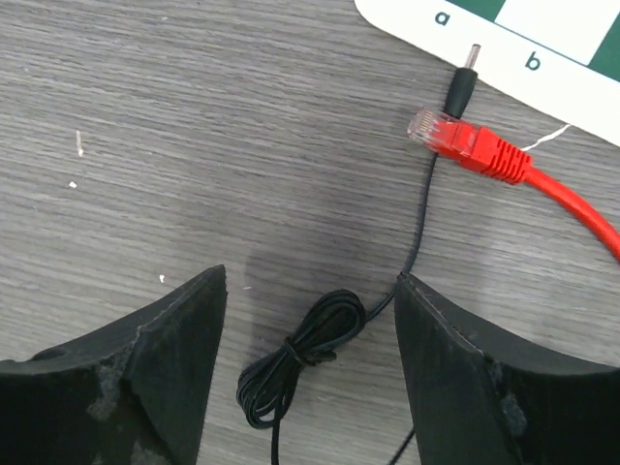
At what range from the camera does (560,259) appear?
15.4 cm

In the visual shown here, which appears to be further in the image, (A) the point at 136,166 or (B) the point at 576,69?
(A) the point at 136,166

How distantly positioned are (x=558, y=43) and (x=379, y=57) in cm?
6.5

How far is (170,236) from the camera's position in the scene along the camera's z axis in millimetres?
174

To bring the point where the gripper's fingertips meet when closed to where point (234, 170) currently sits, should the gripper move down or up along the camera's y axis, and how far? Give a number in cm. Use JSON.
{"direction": "up", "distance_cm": 4.2}

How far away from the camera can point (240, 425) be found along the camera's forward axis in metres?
0.171

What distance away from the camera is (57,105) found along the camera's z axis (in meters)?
0.179

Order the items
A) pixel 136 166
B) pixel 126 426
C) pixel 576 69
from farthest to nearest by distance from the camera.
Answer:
pixel 136 166
pixel 576 69
pixel 126 426

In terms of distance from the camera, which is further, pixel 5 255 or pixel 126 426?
pixel 5 255

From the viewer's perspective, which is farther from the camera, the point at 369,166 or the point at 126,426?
the point at 369,166

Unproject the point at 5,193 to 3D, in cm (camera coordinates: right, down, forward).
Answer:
(-13.3, -1.7, 18.3)

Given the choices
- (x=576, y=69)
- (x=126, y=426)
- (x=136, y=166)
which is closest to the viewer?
(x=126, y=426)

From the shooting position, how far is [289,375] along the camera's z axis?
0.160 meters

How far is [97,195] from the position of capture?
17.7cm

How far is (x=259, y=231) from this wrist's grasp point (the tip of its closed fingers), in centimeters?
3.2

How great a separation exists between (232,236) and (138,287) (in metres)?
0.046

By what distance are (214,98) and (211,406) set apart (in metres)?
0.126

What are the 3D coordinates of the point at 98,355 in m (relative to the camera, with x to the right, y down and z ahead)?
(-0.037, 0.022, 0.074)

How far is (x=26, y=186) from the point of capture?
181 millimetres

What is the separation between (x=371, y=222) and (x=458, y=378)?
0.087 m

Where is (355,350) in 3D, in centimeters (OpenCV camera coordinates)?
(1.8, 4.6, 16.5)

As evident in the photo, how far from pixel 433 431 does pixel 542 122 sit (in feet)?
0.390

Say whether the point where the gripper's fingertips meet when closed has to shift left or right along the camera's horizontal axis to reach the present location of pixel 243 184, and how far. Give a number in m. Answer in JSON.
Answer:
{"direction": "left", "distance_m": 0.025}

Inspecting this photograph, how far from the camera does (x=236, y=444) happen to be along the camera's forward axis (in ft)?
0.563

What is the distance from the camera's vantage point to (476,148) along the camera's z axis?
5.70 inches

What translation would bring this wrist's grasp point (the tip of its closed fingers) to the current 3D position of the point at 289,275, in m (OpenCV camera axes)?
(-0.007, 0.000, 0.018)

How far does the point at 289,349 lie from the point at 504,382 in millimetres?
103
